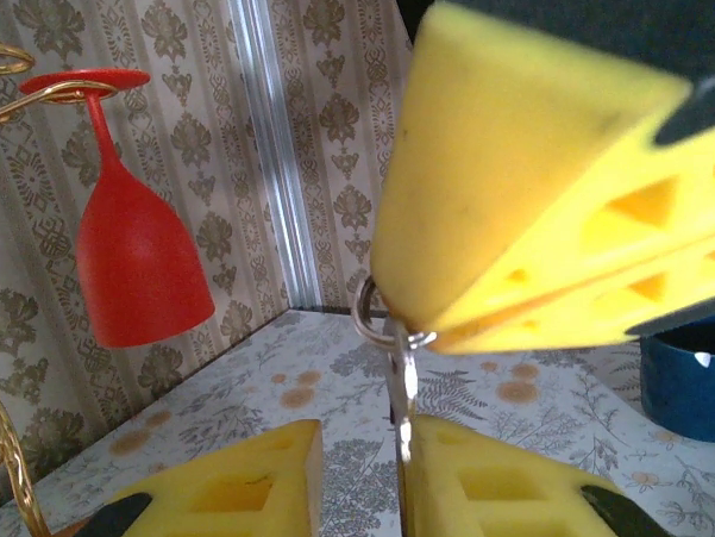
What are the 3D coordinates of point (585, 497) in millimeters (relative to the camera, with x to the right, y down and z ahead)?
(30, 30, 61)

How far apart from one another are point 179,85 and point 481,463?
649 millimetres

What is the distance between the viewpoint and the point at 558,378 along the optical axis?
0.49m

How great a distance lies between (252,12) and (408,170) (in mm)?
737

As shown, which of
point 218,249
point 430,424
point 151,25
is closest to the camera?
point 430,424

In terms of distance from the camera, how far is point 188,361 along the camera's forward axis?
0.63m

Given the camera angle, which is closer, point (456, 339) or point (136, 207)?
point (456, 339)

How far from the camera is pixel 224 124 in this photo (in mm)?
672

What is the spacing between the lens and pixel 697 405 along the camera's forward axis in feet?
1.20

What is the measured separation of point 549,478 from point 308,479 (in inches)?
1.53

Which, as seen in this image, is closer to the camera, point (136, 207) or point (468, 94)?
point (468, 94)

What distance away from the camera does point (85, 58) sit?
0.50 m

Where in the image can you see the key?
(401, 382)

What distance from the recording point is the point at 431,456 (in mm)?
73

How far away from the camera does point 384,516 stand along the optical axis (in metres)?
0.35

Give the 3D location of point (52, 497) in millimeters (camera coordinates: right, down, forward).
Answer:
(-283, 212, 424)

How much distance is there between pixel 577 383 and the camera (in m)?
0.47

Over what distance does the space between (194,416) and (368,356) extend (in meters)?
0.22
